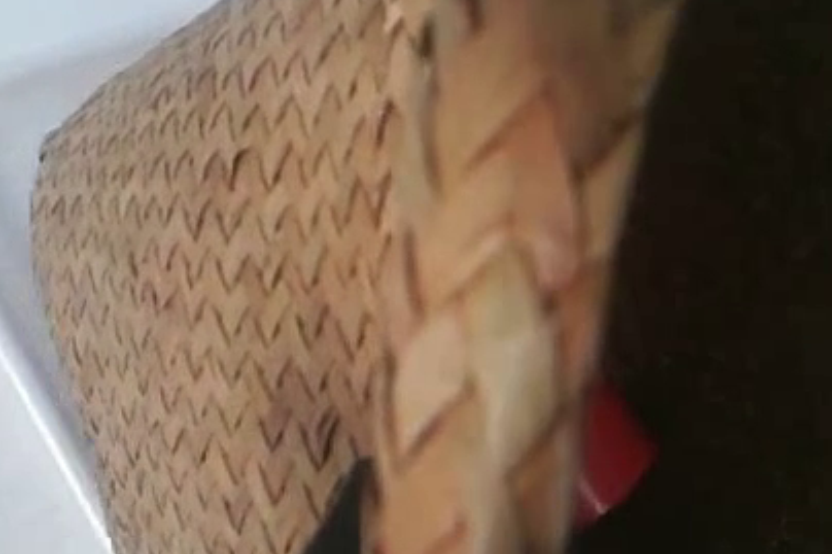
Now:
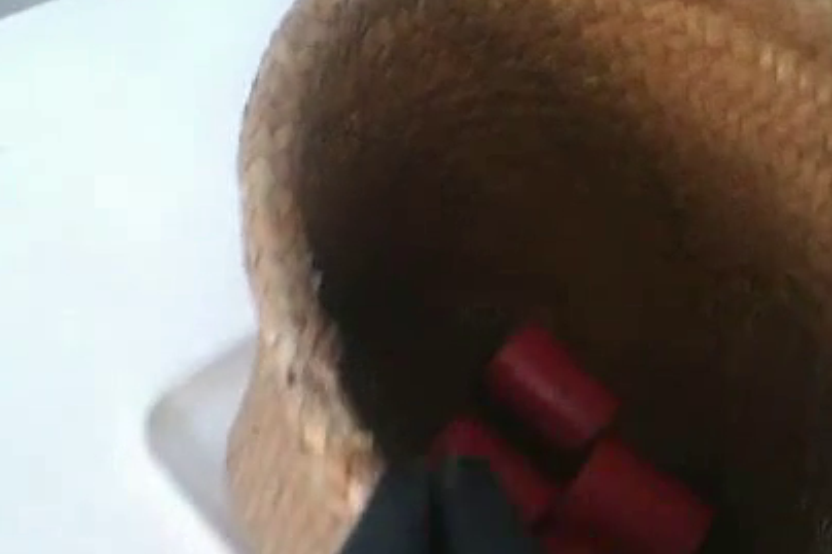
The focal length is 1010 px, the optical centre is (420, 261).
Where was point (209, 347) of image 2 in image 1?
[34, 47]
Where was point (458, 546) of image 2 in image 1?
on the gripper
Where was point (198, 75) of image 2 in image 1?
out of view
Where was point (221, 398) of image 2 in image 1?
[40, 120]
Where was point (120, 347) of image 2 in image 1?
out of view
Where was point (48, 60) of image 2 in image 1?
out of view
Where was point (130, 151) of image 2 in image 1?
out of view
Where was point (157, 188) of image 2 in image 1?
out of view
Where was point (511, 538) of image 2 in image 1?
on the gripper
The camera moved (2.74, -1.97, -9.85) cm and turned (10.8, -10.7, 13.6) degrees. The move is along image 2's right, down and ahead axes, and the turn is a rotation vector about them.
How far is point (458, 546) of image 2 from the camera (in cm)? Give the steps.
In image 1: it moves with the camera, so can't triangulate
Depth ≈ 9.3 cm
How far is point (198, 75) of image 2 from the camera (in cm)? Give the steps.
In image 1: out of view, so can't triangulate
Depth ≈ 55.4 cm
